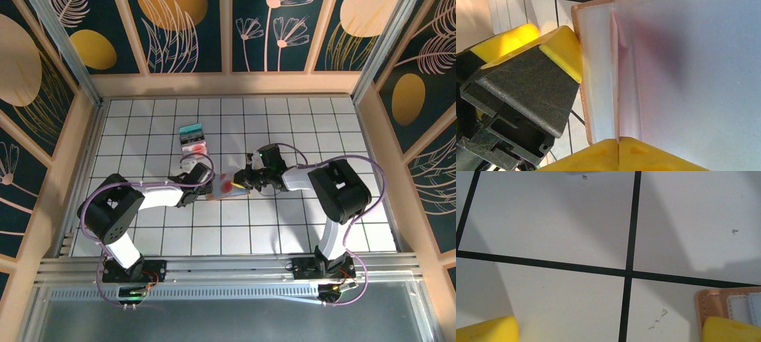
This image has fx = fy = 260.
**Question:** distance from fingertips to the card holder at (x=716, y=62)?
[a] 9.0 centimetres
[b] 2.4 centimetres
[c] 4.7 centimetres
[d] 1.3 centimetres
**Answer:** c

